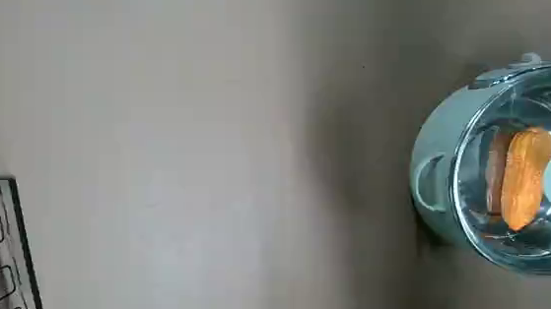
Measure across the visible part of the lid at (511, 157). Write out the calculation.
Actual span: about 24.6 cm
Edge pixels: (511, 67), (511, 268)
Span in pixels = 268 - 67 = 201 px
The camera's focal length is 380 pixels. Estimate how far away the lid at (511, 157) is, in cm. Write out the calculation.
Distance from the camera = focal length * actual span / span in pixels = 380 * 24.6 / 201 = 46.5 cm
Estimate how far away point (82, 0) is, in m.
0.53
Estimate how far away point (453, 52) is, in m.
0.54
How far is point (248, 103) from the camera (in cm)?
55.3
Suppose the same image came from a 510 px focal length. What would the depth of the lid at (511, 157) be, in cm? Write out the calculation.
Distance from the camera = focal length * actual span / span in pixels = 510 * 24.6 / 201 = 62.4 cm
